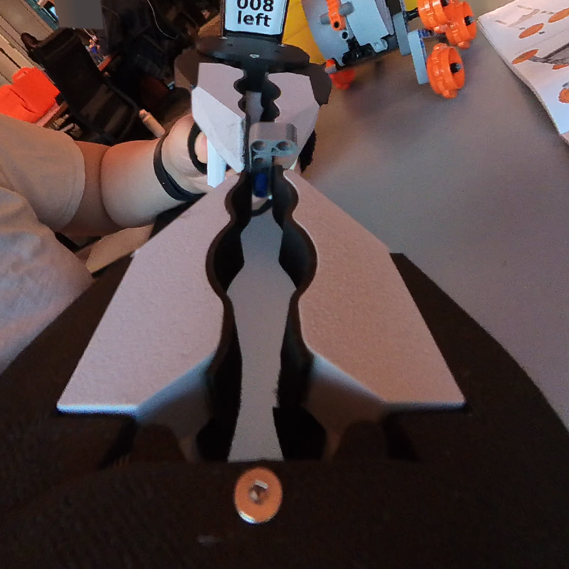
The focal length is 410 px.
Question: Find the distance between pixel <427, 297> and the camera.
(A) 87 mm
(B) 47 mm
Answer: (A)

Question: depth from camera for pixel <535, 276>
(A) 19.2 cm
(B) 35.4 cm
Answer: (A)

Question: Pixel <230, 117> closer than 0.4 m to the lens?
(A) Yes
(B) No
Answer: (A)

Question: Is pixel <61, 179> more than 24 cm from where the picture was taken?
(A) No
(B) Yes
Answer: (B)

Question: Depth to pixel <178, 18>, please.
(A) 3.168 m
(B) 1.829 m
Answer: (A)

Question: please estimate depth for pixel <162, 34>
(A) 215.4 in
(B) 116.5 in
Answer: (B)

